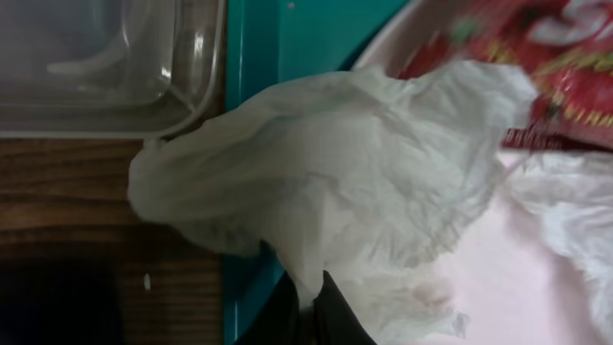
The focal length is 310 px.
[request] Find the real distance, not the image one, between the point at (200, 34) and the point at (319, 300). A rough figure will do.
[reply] They're about 0.09 m apart.
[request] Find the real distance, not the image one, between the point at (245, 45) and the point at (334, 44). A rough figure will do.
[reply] They're about 0.03 m apart.
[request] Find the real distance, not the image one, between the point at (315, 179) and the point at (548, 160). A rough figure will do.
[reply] They're about 0.09 m apart.
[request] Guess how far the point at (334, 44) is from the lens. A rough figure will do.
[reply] The point at (334, 44) sits about 0.11 m away.
